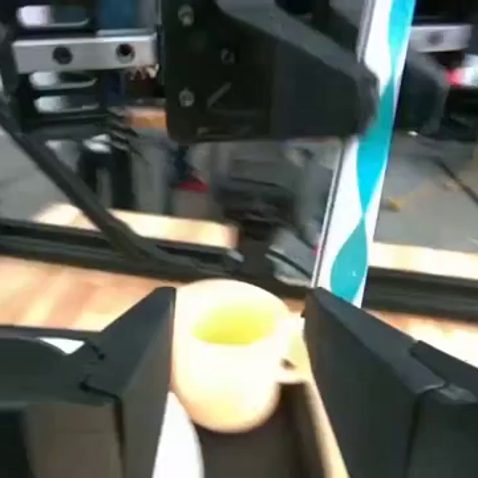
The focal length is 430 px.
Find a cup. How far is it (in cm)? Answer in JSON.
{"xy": [235, 348], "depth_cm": 28.6}
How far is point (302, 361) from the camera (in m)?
0.36
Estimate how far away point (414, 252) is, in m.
0.61
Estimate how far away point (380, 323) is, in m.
0.08
